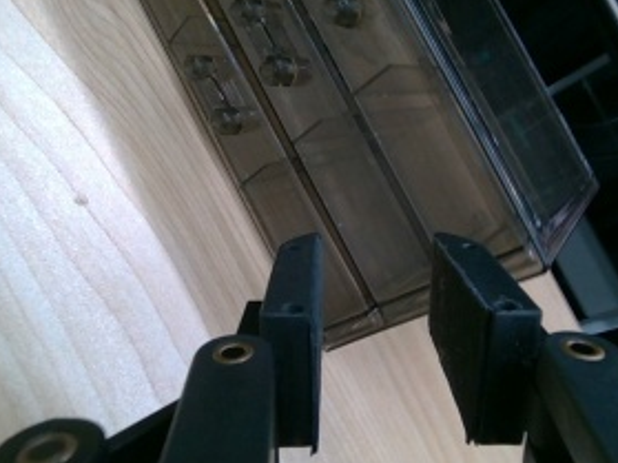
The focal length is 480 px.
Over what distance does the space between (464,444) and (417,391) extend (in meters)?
0.043

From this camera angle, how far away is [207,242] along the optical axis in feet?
0.640

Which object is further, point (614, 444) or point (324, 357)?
point (324, 357)

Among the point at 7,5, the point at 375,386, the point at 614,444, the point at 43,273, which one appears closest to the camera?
the point at 614,444

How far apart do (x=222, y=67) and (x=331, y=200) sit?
72 millimetres

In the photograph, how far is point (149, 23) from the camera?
221 mm

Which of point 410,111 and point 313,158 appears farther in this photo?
point 313,158

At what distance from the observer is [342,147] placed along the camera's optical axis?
0.179 metres

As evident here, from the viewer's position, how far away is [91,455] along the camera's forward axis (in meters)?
0.053

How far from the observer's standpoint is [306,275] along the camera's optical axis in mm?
86

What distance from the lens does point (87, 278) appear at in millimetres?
159

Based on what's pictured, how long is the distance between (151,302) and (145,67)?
103 millimetres

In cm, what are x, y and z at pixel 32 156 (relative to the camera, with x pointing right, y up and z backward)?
(-9.0, 2.5, -16.2)

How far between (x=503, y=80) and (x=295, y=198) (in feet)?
0.456

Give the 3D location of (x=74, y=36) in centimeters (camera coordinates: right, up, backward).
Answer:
(-9.0, 7.5, -19.1)

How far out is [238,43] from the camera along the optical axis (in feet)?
0.636

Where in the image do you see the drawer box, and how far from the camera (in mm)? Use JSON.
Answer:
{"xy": [388, 129], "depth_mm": 167}

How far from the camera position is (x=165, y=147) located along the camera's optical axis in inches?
7.87
